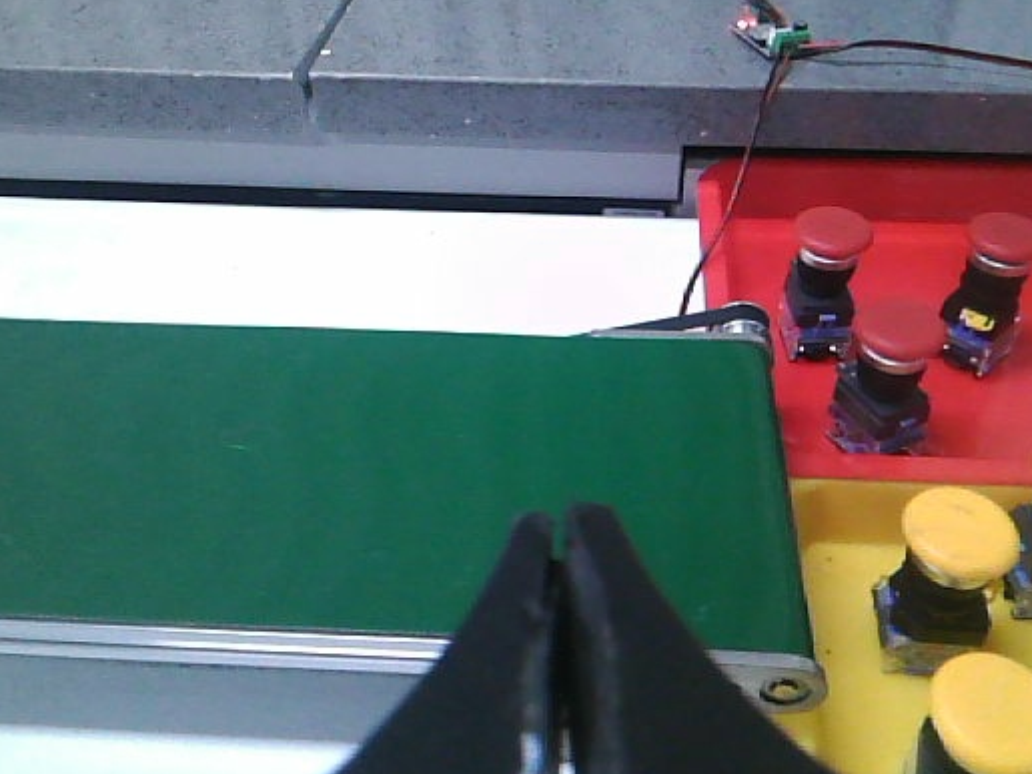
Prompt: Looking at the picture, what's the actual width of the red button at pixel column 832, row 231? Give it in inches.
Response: 1.4in.

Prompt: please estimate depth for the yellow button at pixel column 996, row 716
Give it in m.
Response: 0.287m.

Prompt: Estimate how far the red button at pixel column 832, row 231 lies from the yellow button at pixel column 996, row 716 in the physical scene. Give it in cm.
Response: 24.1cm.

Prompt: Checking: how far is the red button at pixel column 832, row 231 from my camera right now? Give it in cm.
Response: 47.1cm.

